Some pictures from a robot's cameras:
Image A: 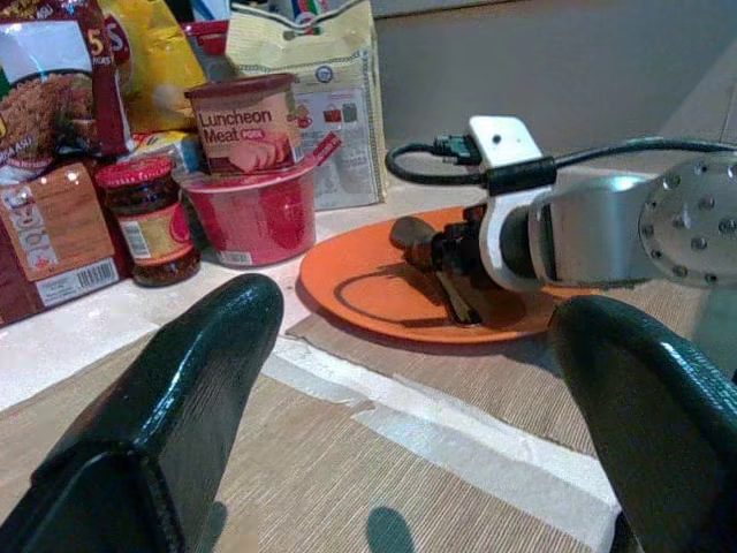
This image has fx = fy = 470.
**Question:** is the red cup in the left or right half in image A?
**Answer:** Left

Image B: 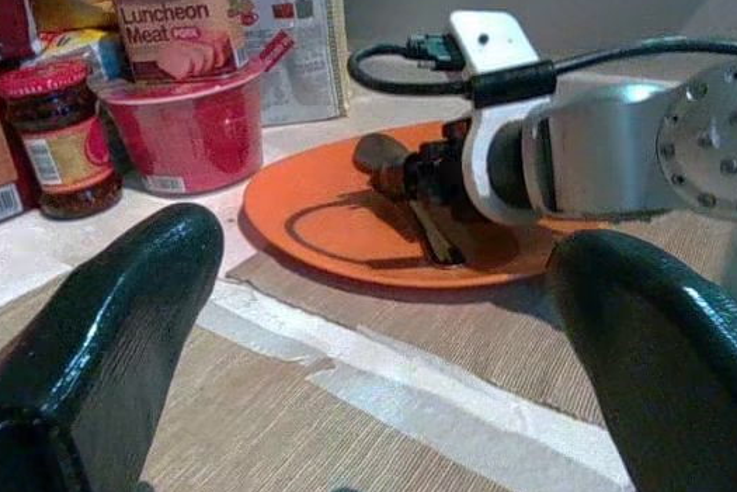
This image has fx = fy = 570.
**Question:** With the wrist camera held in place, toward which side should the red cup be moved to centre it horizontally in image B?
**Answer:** Right

